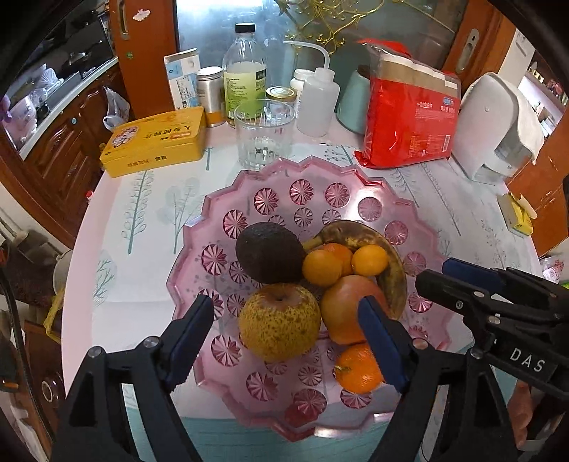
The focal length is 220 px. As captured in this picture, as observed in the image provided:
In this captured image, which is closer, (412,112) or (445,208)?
(412,112)

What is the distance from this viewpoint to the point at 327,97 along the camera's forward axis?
30.1 centimetres

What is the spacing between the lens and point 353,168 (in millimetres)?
239

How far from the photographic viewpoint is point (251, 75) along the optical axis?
0.263 meters

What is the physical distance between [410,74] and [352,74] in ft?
0.425

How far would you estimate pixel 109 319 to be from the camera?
0.192 meters

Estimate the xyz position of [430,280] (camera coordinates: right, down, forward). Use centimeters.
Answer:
(9.4, 2.5, 11.6)

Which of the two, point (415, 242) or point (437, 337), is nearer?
point (437, 337)

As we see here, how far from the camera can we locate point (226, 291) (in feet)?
0.650

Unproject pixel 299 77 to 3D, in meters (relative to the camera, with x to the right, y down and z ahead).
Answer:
(0.029, -0.295, 0.314)

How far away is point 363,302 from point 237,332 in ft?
0.399

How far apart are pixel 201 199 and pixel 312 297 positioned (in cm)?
19.9

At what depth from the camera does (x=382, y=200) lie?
23.9cm

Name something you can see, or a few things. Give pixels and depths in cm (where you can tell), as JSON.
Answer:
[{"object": "brown banana", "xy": [396, 280], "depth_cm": 20.0}, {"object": "squeeze bottle", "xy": [318, 99], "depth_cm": 30.4}, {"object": "white appliance", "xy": [494, 124]}, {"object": "avocado", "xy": [270, 252], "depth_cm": 18.5}, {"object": "pink cut-glass fruit bowl", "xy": [302, 192]}, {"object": "spotted pear", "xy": [279, 321], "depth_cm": 15.3}]

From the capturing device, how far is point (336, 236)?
9.15 inches

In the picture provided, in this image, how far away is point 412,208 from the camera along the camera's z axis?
222mm

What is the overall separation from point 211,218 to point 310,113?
0.263 meters

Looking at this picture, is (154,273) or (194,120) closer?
(154,273)
